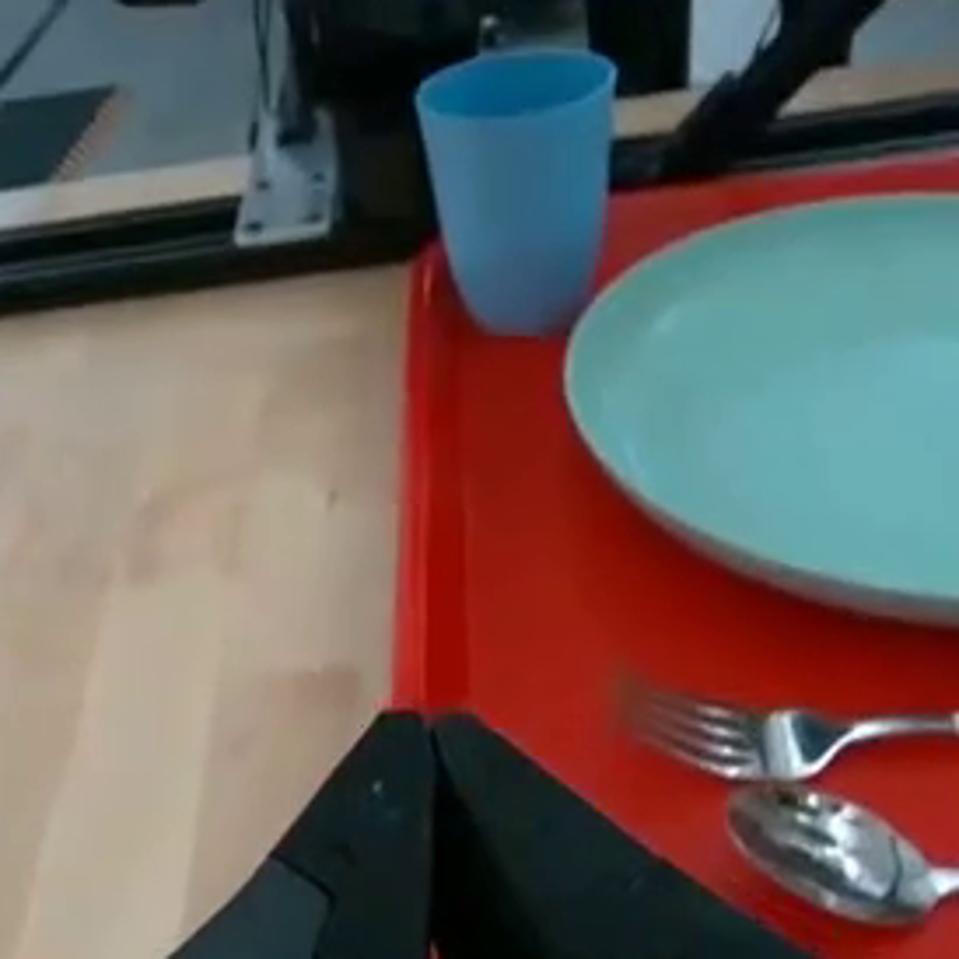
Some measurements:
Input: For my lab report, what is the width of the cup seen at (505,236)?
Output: Something like 2.7 inches.
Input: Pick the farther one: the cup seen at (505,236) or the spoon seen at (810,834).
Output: The cup is more distant.
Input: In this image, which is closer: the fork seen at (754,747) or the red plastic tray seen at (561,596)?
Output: The fork, by the look of it.
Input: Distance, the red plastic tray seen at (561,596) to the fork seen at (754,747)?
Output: About 3.3 inches apart.
